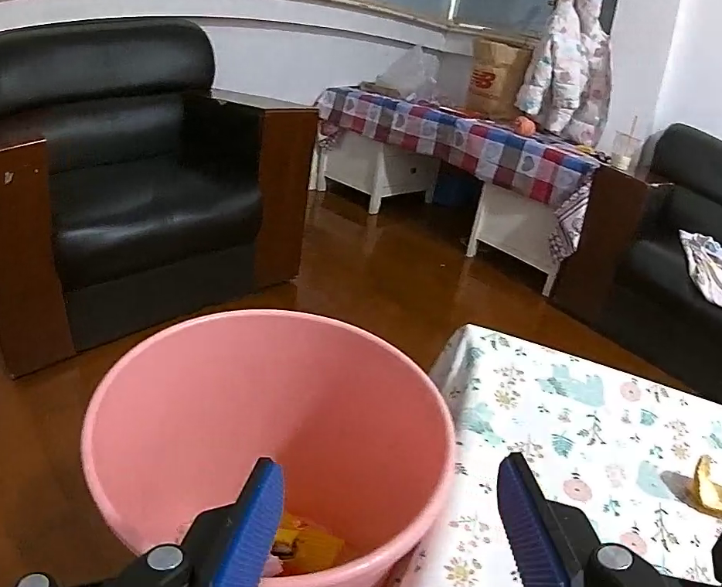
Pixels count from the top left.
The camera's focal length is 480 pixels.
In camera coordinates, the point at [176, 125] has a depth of 54.3 in.
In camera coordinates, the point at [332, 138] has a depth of 85.8 in.
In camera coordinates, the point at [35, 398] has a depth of 34.7 in.
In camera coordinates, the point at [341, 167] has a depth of 87.8 in.
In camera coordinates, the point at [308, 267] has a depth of 62.9 in.
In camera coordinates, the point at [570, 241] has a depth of 57.6 in.
